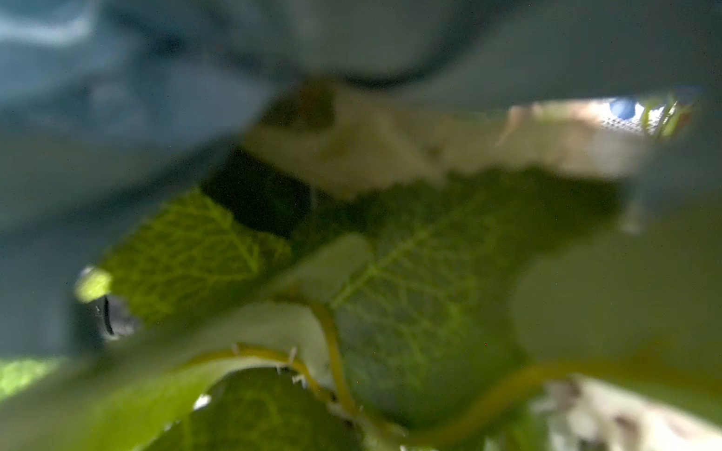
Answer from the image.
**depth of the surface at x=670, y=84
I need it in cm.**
Approximately 6.7 cm

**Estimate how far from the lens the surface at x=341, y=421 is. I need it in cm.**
Approximately 7.4 cm

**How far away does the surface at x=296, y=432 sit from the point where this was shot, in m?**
Approximately 0.063 m

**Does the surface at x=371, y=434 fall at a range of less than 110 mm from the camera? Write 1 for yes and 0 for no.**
1

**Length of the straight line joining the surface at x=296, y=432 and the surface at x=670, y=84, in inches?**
Approximately 3.8 in

